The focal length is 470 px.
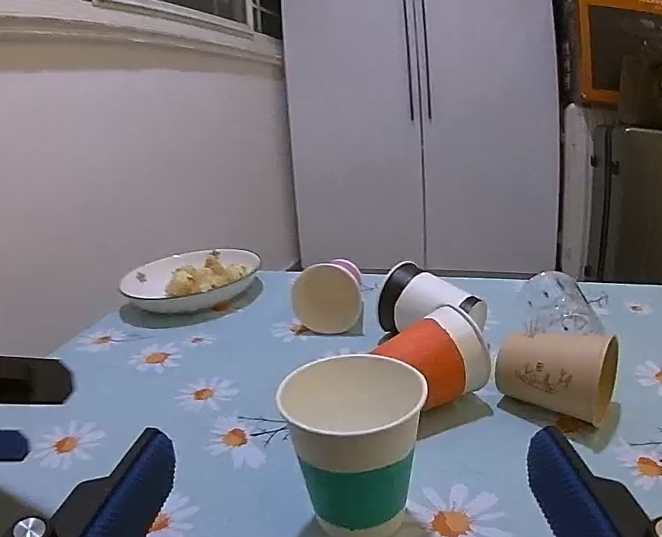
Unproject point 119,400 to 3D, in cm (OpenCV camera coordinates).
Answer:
(-19.9, 12.0, 39.8)

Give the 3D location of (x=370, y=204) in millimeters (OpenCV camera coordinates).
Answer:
(150, -246, 1791)

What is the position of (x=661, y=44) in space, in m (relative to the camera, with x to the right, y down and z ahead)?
(0.981, -0.707, 1.048)

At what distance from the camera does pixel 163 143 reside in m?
1.117

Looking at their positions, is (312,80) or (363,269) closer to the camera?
(312,80)

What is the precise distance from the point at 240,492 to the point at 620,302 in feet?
1.624

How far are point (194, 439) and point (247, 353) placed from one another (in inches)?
5.69

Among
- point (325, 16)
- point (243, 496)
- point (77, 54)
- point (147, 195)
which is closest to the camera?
point (243, 496)

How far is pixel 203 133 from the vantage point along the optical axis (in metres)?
1.294

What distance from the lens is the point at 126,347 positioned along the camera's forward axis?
0.503m

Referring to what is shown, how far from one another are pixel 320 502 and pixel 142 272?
546 millimetres

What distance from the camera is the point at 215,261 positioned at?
66.2 centimetres

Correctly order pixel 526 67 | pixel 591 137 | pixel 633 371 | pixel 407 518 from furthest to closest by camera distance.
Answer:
pixel 526 67 → pixel 591 137 → pixel 633 371 → pixel 407 518

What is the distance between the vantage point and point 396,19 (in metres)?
1.545

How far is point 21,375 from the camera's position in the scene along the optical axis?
147mm

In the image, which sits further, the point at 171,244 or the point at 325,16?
the point at 325,16

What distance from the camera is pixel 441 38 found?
1524 millimetres

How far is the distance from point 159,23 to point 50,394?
1.140 metres

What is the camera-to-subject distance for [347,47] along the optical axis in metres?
1.629

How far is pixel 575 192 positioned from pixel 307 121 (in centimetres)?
102.1

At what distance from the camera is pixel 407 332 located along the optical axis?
0.349m

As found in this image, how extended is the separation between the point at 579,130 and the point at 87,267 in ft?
4.842

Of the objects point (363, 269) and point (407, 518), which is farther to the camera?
point (363, 269)
